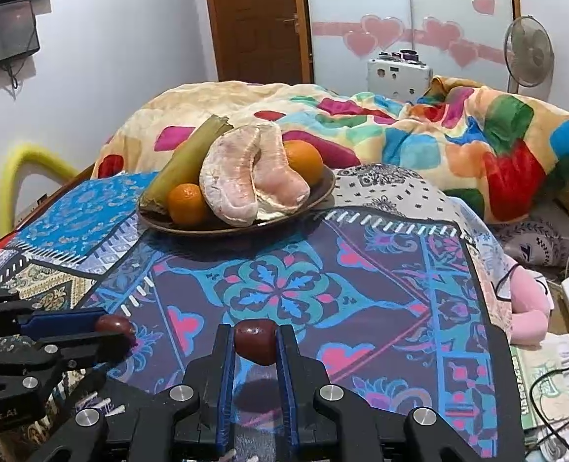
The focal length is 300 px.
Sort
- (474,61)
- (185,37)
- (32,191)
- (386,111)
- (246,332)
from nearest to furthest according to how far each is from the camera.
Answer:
(246,332)
(386,111)
(32,191)
(474,61)
(185,37)

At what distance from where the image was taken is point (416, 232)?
240mm

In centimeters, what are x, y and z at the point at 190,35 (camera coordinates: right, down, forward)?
(-75.6, -174.1, 218.1)

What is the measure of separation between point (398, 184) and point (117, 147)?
2.319ft

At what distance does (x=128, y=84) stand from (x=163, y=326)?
6.388 feet

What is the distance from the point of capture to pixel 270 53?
2.372 meters

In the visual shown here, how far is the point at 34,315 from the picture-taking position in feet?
0.400

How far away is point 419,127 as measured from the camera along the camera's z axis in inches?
23.78

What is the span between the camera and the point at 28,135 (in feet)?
3.124

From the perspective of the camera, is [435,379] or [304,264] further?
[304,264]

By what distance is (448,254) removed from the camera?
212mm

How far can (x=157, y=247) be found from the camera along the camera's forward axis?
0.238m

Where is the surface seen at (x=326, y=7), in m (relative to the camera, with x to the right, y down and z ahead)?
(0.320, -1.486, 1.615)

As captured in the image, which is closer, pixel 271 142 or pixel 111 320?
pixel 111 320

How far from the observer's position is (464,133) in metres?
0.642

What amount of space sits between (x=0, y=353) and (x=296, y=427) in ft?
0.414

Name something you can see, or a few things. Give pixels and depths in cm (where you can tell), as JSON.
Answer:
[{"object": "patterned cloth", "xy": [384, 290], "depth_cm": 18.9}, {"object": "patterned spread", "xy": [309, 290], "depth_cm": 19.3}, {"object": "standing fan", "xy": [528, 50]}, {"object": "rumpled multicoloured blanket", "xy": [432, 131], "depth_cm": 60.9}, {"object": "brown wooden door", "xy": [254, 8], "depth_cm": 214.9}, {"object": "fruit plate", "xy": [222, 229], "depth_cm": 22.8}]

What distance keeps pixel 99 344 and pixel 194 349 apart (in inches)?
2.07
